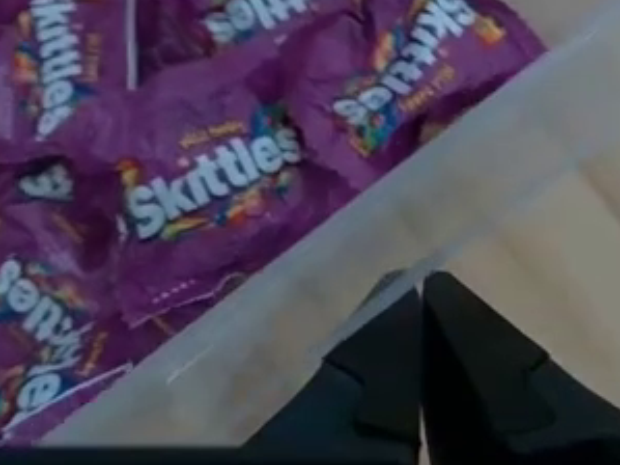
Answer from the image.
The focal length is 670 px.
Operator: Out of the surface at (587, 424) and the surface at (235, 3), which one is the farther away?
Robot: the surface at (235, 3)
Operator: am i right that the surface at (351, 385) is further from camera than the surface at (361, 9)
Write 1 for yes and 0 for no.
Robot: 0
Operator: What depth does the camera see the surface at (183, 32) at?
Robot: 7.4 inches
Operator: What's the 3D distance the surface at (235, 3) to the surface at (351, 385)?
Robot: 5.7 inches
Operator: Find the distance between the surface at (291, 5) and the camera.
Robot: 7.4 inches
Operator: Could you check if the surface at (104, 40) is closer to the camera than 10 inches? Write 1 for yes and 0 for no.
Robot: 1
